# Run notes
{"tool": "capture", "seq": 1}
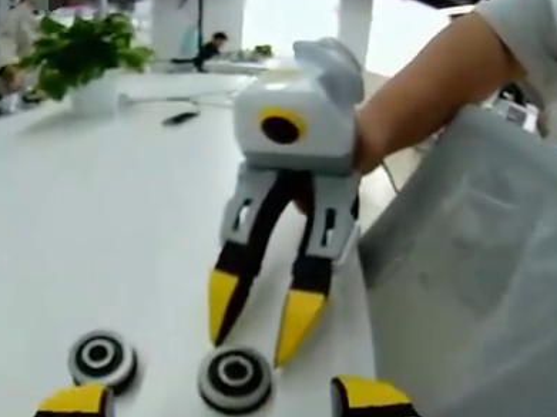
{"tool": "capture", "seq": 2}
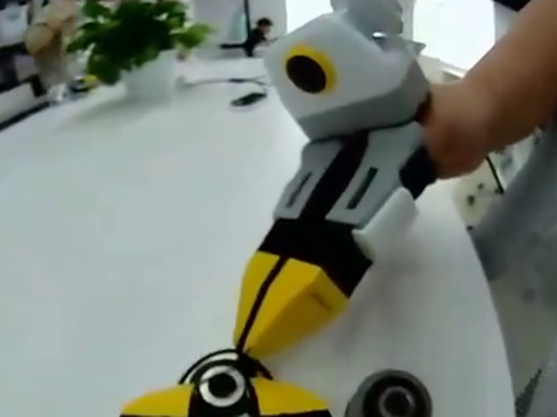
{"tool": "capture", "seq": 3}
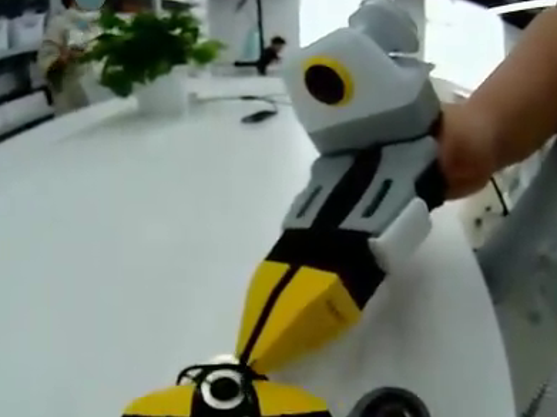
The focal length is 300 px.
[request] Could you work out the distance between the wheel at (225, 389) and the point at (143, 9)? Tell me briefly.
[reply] Close to 3780 mm.
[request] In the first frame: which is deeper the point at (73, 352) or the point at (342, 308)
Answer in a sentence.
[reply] The point at (342, 308) lies farther out.
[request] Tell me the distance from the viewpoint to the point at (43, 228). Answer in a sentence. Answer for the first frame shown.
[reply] It's roughly 250 mm from the lens.
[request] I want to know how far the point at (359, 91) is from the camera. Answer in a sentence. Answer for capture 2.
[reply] Its depth is about 137 mm.
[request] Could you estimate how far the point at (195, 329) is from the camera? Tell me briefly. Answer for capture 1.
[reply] Roughly 188 mm.
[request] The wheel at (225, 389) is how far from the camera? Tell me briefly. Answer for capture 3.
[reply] Maybe 111 mm.
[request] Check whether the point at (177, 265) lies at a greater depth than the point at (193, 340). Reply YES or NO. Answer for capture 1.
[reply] YES
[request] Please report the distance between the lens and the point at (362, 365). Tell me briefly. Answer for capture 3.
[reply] Somewhere near 146 mm.
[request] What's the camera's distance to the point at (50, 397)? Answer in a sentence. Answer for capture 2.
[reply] It's 102 mm away.
